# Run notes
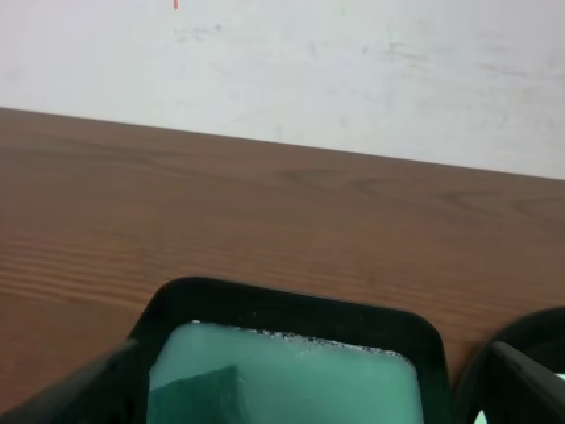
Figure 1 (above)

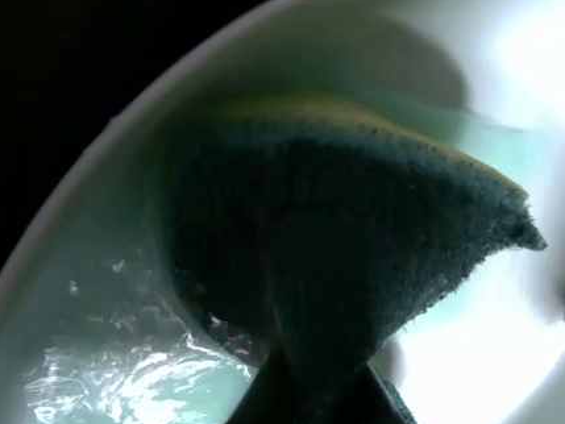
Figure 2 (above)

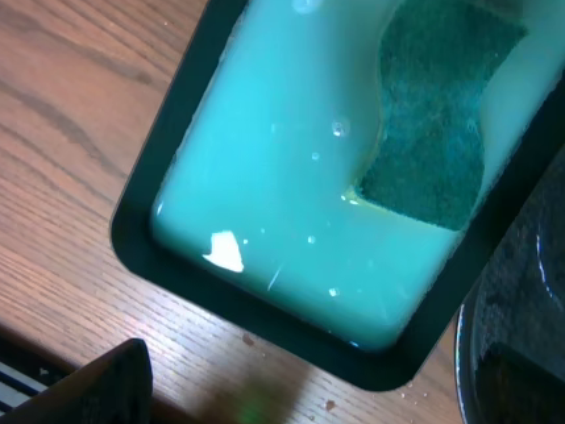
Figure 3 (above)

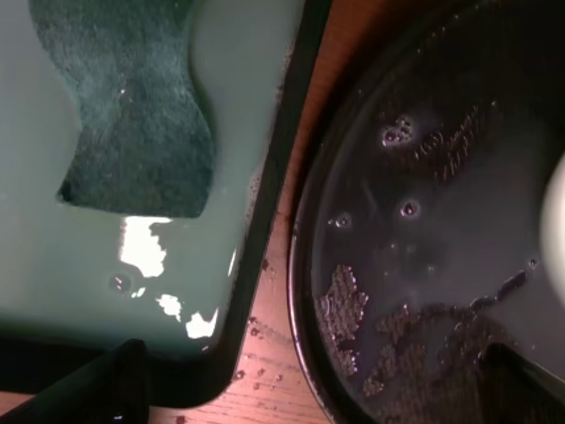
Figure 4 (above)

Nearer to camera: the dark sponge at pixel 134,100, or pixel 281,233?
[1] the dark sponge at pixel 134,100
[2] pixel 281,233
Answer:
[1]
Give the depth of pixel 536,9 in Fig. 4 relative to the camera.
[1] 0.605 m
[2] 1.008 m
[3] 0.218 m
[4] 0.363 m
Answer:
[3]
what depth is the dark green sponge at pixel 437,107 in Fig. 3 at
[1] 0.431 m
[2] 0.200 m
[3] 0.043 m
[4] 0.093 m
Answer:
[2]
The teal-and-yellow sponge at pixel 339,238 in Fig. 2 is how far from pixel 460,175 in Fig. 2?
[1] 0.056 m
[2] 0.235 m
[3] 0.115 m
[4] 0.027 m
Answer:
[4]
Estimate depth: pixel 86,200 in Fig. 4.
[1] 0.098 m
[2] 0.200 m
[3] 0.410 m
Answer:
[2]
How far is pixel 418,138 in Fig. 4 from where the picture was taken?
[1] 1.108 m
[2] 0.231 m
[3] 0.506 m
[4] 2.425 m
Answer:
[2]
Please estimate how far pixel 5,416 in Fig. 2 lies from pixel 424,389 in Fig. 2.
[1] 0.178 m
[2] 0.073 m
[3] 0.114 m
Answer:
[3]
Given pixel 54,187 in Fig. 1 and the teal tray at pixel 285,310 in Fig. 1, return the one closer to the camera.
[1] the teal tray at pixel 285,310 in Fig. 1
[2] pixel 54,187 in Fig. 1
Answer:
[1]
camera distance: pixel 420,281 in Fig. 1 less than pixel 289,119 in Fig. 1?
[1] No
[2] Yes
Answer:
[2]
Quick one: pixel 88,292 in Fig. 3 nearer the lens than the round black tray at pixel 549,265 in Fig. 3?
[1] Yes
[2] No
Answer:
[2]
